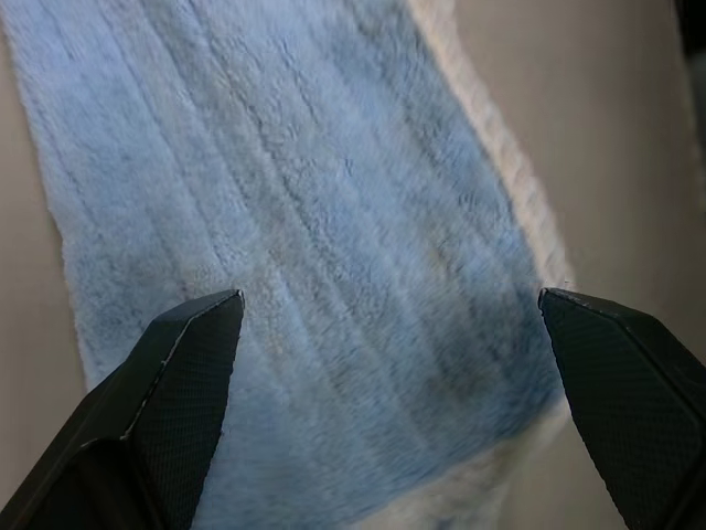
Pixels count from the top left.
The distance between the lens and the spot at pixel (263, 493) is 9.5cm.
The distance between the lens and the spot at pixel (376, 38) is 10.8cm.
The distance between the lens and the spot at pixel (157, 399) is 6.1cm.
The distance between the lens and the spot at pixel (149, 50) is 10.7cm.
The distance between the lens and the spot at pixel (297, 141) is 10.5cm.
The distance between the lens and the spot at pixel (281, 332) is 10.0cm.
